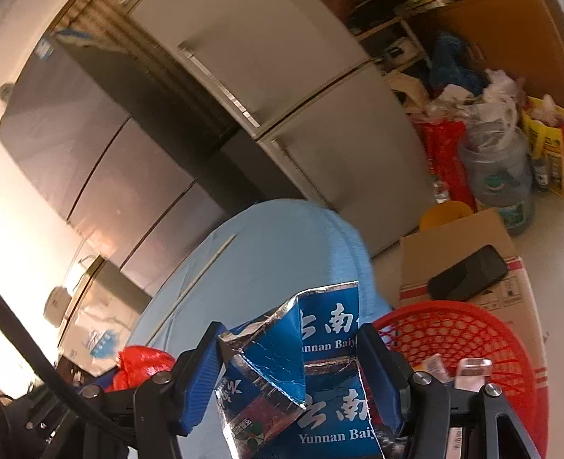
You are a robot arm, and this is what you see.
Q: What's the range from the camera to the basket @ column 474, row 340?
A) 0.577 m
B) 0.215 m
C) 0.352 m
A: B) 0.215 m
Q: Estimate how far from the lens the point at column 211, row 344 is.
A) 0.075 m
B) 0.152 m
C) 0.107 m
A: C) 0.107 m
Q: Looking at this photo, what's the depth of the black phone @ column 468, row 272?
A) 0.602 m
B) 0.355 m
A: B) 0.355 m
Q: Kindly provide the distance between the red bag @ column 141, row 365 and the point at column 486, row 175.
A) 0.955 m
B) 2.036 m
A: A) 0.955 m
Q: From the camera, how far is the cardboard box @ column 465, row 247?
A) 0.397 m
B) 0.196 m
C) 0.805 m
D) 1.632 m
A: A) 0.397 m
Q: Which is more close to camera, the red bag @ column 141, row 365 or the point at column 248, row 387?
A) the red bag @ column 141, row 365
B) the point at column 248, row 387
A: B) the point at column 248, row 387
